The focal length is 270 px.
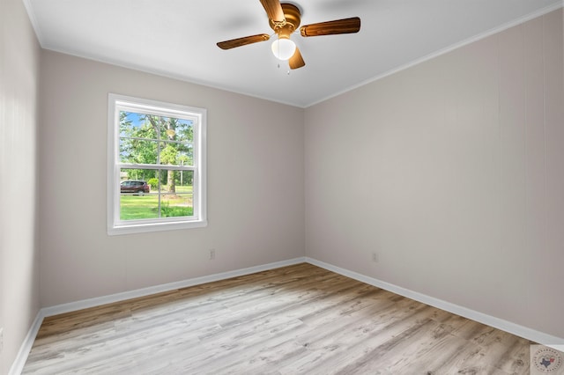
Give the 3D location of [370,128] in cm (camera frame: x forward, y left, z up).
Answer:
(346, -114, 76)

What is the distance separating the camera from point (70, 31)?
93.5 inches

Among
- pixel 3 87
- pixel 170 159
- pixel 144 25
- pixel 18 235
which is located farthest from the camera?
pixel 170 159

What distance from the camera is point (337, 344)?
2.14m

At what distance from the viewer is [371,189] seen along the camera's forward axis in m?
3.45

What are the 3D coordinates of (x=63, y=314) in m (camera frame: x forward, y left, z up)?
(2.63, 2.14, -1.25)

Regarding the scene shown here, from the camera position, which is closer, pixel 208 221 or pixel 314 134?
pixel 208 221

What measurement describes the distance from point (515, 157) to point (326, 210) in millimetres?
2342

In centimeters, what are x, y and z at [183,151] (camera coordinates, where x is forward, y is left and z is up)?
(349, 127, 46)

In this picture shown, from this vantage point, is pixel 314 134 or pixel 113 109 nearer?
pixel 113 109

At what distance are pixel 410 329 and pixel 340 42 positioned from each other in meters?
2.70

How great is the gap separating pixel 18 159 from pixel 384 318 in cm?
324

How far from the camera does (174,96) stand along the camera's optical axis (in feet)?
11.0

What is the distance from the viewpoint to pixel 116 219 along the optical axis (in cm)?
302

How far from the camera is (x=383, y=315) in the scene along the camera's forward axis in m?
2.61

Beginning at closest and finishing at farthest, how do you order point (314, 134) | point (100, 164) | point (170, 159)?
point (100, 164)
point (170, 159)
point (314, 134)

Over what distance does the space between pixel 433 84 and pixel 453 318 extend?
7.64 feet

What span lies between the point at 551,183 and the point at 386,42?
1.80 m

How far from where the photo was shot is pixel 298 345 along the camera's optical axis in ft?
6.97

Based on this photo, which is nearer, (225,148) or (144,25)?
(144,25)

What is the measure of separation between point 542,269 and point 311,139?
3.10 metres

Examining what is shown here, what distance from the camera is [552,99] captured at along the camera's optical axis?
2066 mm

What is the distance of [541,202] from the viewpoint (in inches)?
83.6
